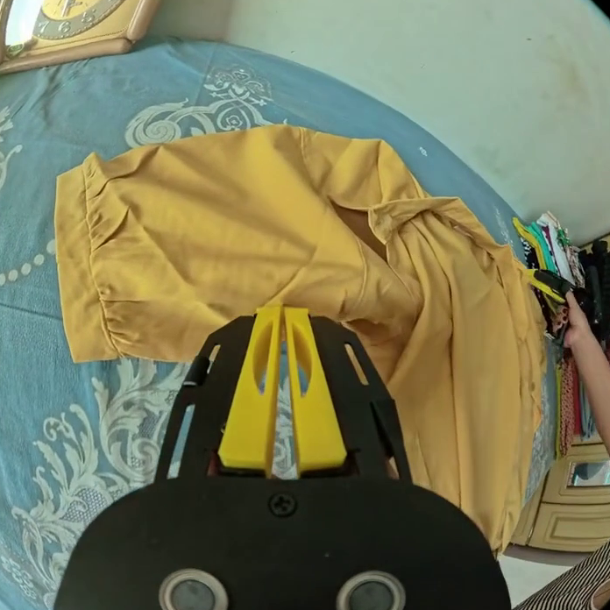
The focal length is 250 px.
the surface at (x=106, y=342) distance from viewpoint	13.9 cm.
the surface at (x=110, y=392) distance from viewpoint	13.7 cm.
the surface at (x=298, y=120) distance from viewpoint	30.7 cm.
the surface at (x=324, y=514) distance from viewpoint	4.3 cm.
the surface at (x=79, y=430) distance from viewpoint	11.6 cm.
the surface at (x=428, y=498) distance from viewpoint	4.6 cm.
